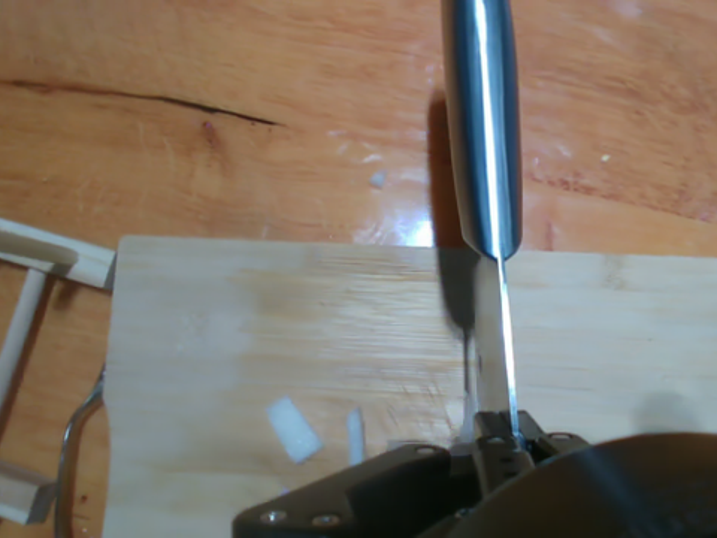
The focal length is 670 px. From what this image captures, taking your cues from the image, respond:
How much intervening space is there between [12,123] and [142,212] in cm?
8.8

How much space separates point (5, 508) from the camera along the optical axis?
0.326m

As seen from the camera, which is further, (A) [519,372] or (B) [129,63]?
(B) [129,63]

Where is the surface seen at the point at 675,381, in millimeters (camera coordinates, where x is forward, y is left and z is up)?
(298, -143, -51)

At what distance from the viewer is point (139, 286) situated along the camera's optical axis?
33.3cm

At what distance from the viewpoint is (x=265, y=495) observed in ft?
1.031

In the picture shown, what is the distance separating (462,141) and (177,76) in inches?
8.63

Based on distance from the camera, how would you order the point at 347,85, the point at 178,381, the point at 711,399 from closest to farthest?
1. the point at 711,399
2. the point at 178,381
3. the point at 347,85

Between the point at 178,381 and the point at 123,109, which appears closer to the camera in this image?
the point at 178,381

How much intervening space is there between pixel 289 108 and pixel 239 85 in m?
0.029

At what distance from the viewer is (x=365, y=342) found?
317mm

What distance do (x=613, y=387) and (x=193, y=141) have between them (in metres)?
0.242

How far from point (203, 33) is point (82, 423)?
21.2 centimetres

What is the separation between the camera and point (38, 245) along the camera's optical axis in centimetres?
31.1

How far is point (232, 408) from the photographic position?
0.321 meters

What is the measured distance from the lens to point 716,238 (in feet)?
1.052

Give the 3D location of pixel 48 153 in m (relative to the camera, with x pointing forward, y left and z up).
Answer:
(0.367, 0.164, 0.061)

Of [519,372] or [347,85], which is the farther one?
[347,85]

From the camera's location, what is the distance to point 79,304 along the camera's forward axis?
35.6cm

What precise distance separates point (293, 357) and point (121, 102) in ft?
0.550

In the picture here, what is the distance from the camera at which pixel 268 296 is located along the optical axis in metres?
0.325

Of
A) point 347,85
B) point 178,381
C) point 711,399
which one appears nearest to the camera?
point 711,399

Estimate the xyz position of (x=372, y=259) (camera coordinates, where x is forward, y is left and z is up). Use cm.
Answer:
(32.1, -0.7, 0.5)
